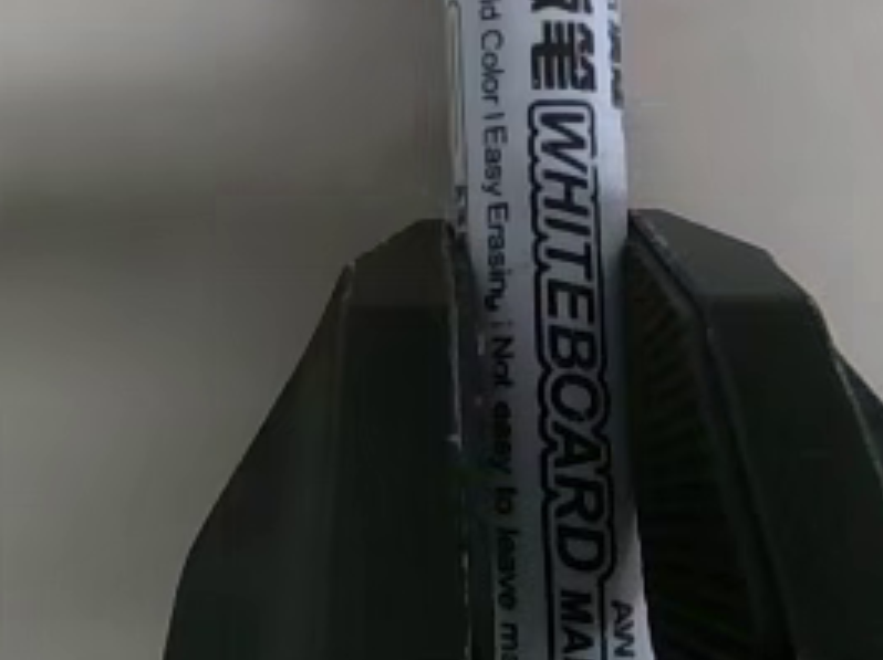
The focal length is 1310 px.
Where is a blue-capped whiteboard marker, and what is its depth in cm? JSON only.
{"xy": [526, 177], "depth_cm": 9.3}
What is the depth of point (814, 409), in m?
0.069
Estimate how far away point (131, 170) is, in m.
0.105
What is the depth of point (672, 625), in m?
0.075
